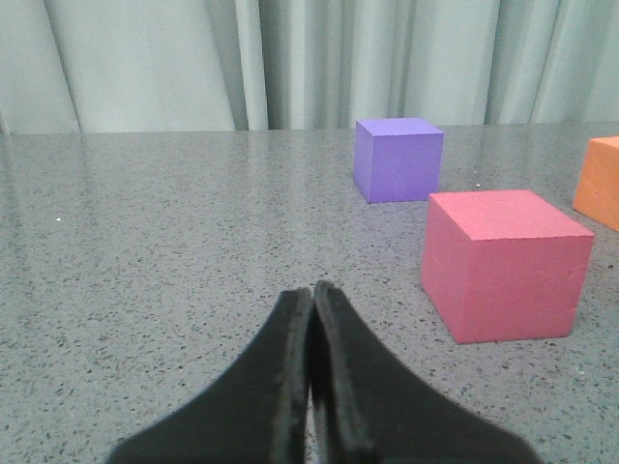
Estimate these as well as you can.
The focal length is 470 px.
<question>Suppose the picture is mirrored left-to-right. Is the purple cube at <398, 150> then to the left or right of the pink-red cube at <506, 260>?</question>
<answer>right</answer>
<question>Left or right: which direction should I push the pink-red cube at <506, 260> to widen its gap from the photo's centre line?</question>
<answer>right</answer>
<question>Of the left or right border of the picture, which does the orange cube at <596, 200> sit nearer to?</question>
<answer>right</answer>
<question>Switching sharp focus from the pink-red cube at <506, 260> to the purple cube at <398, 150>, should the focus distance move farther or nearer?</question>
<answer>farther</answer>
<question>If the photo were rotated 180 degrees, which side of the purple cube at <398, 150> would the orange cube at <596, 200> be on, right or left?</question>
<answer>left</answer>
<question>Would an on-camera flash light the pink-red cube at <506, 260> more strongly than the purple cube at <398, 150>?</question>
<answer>yes</answer>
